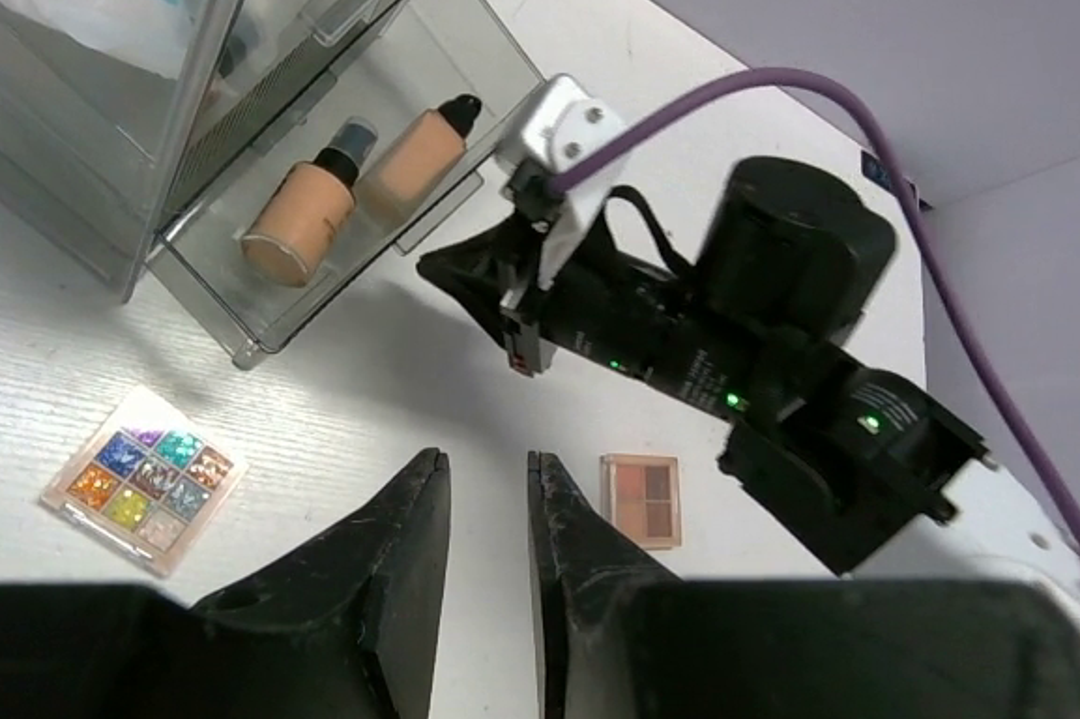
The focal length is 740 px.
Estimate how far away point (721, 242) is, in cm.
29.0
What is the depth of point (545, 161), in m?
0.284
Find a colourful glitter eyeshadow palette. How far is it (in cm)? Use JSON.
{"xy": [146, 482], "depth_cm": 37.2}
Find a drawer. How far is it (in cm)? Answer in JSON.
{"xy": [405, 42], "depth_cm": 50.4}
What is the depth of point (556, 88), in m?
0.286
